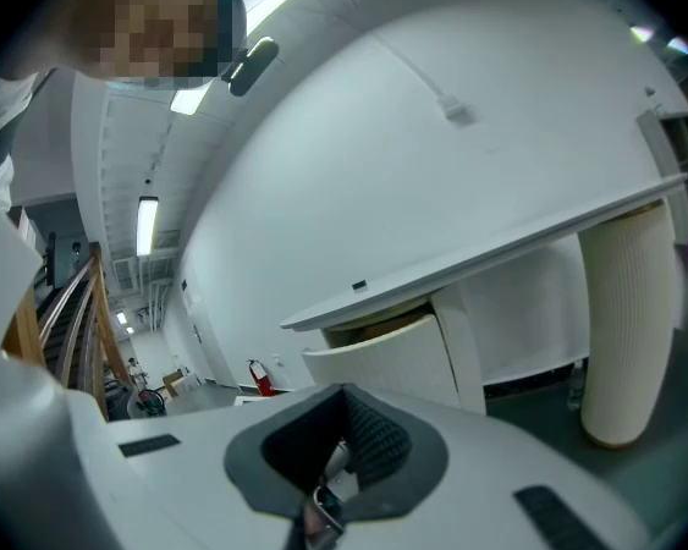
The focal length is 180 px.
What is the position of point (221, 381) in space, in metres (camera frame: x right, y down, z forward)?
(-1.929, 1.645, 2.308)

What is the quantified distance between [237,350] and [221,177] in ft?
5.829

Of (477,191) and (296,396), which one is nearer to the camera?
(296,396)

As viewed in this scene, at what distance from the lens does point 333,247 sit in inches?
38.87

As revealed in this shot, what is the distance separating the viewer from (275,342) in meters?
1.368

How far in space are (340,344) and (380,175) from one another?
76.7cm

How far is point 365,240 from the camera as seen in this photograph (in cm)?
89.3

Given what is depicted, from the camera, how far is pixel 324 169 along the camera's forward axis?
952 millimetres

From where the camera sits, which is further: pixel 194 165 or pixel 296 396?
pixel 194 165

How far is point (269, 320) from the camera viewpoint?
53.43 inches

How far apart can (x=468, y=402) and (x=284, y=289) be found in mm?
1155

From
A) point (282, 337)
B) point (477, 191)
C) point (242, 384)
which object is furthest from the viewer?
point (242, 384)

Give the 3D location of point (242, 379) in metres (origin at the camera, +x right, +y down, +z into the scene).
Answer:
(-1.225, 1.236, 1.850)

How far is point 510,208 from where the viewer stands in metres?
0.570

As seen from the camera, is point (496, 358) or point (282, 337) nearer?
point (496, 358)

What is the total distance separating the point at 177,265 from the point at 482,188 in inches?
154.86

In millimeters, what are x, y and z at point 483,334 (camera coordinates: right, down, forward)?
(603, 247, 659)

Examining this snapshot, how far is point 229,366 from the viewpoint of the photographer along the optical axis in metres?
1.982

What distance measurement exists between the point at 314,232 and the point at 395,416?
1.032 m

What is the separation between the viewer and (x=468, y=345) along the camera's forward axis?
0.335 m

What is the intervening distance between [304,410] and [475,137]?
3.288 feet

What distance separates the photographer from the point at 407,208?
77.7 cm

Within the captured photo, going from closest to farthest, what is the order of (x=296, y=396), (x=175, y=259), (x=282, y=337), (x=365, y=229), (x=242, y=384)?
(x=296, y=396)
(x=365, y=229)
(x=282, y=337)
(x=242, y=384)
(x=175, y=259)
